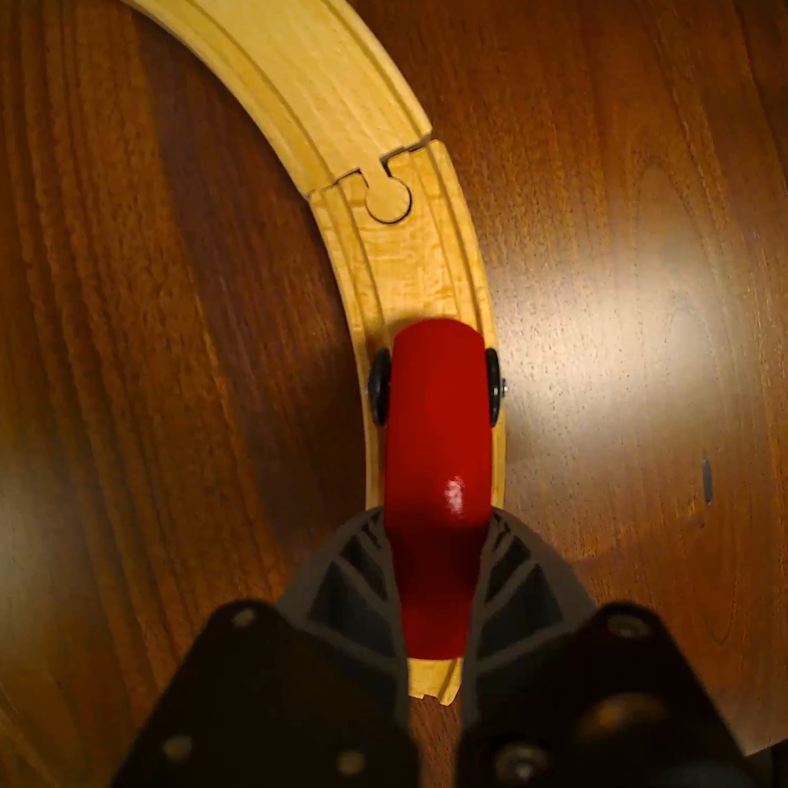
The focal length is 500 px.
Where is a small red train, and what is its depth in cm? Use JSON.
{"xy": [435, 417], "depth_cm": 10.9}
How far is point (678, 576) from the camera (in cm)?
16.7
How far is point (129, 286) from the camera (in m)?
0.143
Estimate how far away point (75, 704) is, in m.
0.157
